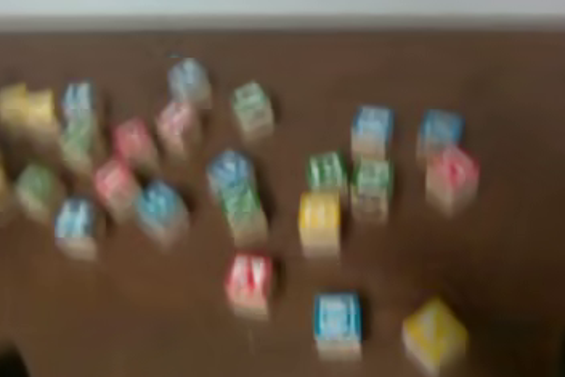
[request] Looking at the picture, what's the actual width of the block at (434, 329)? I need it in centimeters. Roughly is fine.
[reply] 4 cm
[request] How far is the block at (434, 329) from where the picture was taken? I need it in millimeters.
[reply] 336 mm
